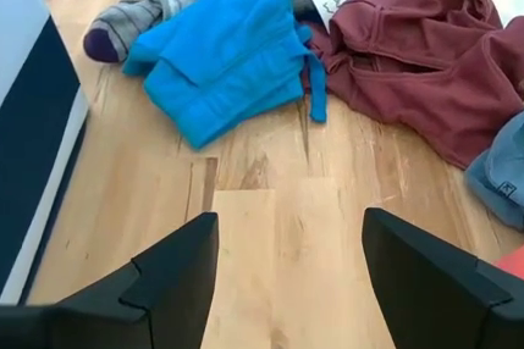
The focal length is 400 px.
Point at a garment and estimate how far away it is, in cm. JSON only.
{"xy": [429, 66], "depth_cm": 29.8}
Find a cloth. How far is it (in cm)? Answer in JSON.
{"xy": [222, 62], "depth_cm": 31.7}
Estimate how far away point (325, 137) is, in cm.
31.4
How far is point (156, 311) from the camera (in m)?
0.058
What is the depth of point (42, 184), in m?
0.277
